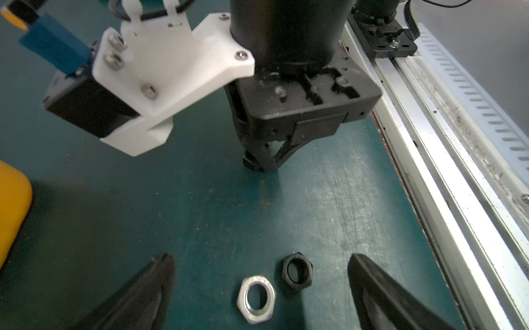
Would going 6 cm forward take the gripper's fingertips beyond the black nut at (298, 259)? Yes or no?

yes

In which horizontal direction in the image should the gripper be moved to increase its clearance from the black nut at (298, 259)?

left

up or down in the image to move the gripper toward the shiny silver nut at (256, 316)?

down

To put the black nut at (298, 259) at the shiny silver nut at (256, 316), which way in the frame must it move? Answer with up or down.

down

